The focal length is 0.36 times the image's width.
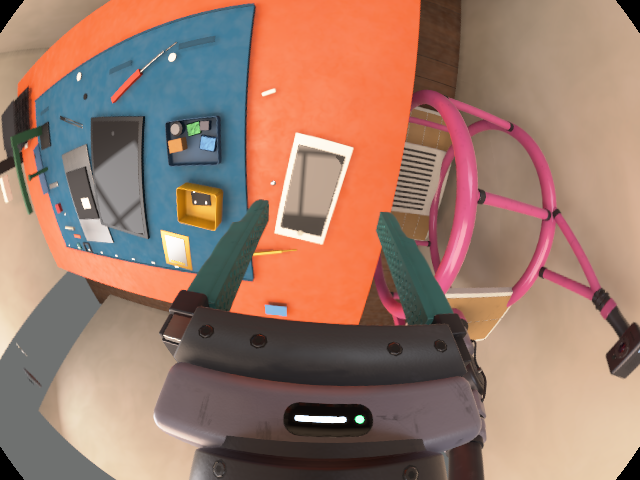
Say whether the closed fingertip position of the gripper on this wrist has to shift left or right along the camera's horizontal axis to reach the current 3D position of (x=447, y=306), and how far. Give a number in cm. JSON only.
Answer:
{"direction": "right", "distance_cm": 5.1}

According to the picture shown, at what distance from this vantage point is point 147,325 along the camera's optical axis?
6.324 ft

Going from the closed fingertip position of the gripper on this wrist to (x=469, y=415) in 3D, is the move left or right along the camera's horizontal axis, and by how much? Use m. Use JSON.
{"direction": "right", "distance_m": 0.034}

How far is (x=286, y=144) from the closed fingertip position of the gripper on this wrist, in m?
0.492

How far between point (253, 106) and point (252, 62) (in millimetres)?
128

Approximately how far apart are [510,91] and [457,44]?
618 mm

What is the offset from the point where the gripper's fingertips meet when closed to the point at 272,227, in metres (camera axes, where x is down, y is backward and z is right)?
(-0.022, -0.554, -0.154)

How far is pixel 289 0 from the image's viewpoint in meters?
0.361

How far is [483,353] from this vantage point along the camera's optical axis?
74.3 cm

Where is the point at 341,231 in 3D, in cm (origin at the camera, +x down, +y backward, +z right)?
(-2.7, -72.3, 6.8)

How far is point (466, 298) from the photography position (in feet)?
1.714

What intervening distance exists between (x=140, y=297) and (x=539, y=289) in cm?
331.3

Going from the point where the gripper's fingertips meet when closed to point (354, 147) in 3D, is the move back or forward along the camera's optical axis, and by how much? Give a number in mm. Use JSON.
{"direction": "forward", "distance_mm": 418}

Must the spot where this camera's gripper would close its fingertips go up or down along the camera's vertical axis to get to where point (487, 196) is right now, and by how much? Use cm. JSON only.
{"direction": "up", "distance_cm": 7.3}

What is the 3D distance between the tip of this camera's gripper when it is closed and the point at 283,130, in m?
0.494

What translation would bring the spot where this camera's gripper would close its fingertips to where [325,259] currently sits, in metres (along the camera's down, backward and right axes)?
(0.085, -0.614, 0.016)

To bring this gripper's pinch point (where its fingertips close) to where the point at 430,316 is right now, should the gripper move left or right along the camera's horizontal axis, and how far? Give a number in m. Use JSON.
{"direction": "right", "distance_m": 0.041}

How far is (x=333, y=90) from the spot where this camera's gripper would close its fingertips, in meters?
0.501

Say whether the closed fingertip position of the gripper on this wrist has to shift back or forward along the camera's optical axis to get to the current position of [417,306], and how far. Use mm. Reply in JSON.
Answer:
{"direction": "back", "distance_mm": 77}

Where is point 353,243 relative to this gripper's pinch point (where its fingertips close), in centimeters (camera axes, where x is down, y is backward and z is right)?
(3.0, -57.8, 10.7)
